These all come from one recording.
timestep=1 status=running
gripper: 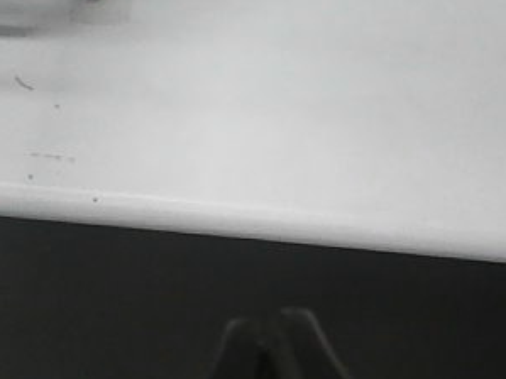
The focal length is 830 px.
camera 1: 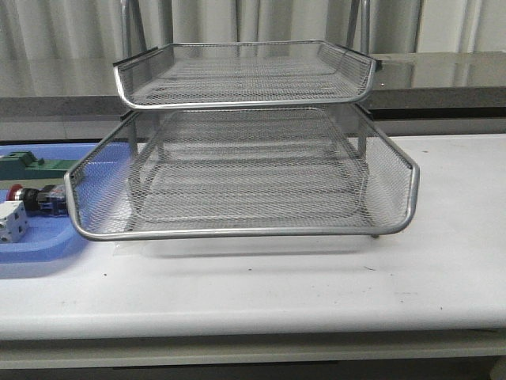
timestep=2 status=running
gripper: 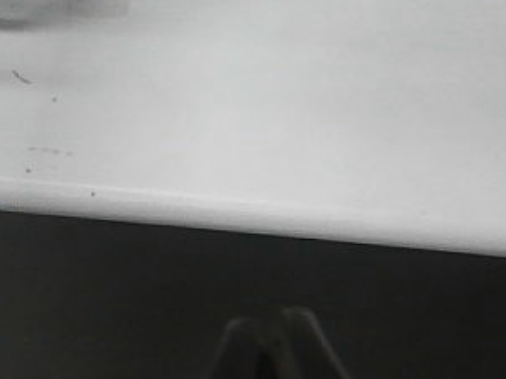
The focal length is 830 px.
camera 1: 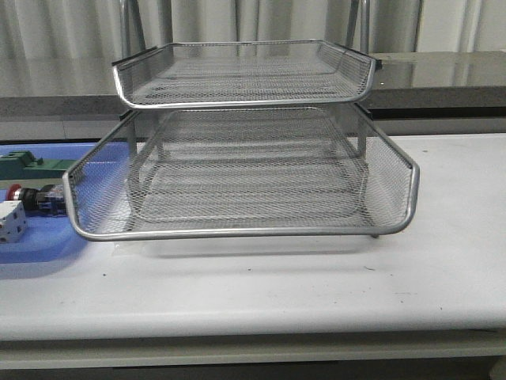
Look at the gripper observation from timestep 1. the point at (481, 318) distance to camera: 104cm
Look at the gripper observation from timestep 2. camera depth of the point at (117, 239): 104cm
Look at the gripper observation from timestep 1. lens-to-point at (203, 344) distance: 107cm
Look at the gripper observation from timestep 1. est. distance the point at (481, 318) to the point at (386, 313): 12cm
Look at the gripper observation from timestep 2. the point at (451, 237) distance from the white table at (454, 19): 11cm
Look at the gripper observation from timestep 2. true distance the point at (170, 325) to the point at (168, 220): 72cm
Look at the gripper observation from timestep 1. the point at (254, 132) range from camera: 39cm
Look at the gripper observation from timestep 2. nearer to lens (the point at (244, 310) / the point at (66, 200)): the point at (66, 200)
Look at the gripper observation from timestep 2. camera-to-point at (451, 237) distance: 36cm
